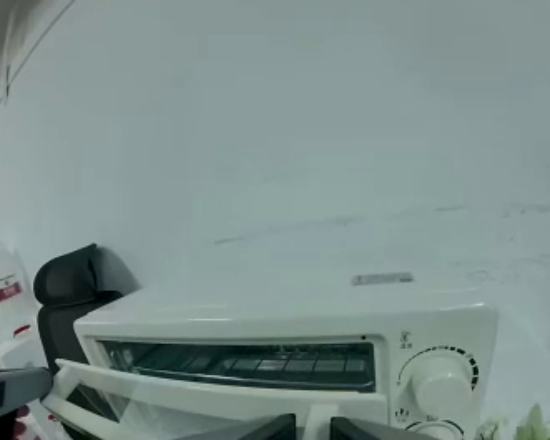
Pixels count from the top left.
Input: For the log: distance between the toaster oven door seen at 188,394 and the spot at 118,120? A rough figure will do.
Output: 76 cm
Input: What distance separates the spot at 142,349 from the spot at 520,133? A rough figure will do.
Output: 72 cm
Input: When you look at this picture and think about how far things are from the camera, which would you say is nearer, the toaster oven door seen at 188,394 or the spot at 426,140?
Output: the toaster oven door seen at 188,394
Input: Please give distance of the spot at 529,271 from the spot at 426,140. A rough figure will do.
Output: 33 cm
